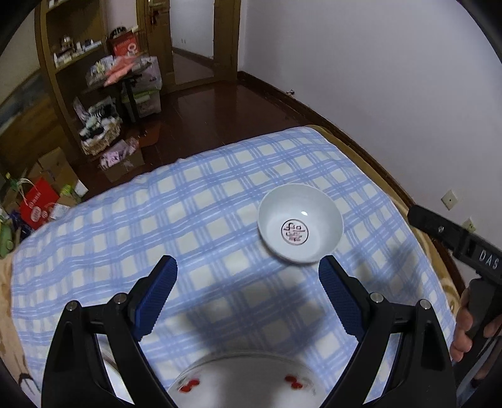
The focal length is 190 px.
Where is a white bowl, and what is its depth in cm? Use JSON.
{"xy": [300, 222], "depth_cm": 28.1}
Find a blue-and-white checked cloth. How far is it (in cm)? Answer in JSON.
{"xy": [234, 296], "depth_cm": 20.9}
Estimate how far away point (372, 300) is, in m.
0.062
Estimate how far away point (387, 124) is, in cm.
78.2
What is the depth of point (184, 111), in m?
1.299
